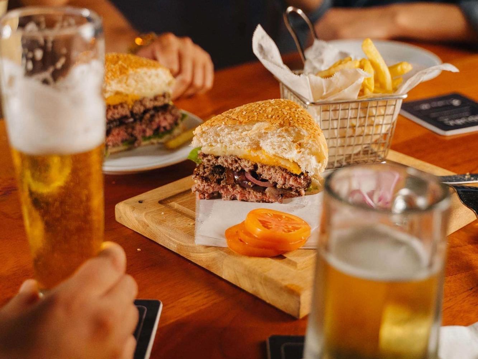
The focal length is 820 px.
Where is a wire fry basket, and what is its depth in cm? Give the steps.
Position in the image: (349, 118)
Endpoints: (285, 13), (382, 160)
Apparent size = √((382 - 285)² + (160 - 13)²) = 176 px
True size ≈ 15.8 cm
Distance from the camera = focal length · true size / apparent size = 820 · 15.8 / 176 = 73.6 cm
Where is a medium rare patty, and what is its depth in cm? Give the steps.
Position in the image: (242, 186)
Endpoints: (192, 175), (308, 186)
Apparent size = √((308 - 192)² + (186 - 175)²) = 117 px
True size ≈ 9.8 cm
Distance from the camera = focal length · true size / apparent size = 820 · 9.8 / 117 = 68.7 cm
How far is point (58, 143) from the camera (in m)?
0.471
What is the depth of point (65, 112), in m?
0.463
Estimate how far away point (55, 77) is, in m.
0.458
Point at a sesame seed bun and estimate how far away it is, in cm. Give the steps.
Position in the image: (266, 135)
Endpoints: (198, 127), (326, 142)
Apparent size = √((326 - 198)² + (142 - 127)²) = 129 px
True size ≈ 10.8 cm
Distance from the camera = focal length · true size / apparent size = 820 · 10.8 / 129 = 68.7 cm
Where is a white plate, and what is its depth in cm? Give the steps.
Position in the image: (394, 54)
Endpoints: (328, 41), (441, 63)
Apparent size = √((441 - 328)² + (63 - 41)²) = 115 px
True size ≈ 13.5 cm
Distance from the camera = focal length · true size / apparent size = 820 · 13.5 / 115 = 96.3 cm
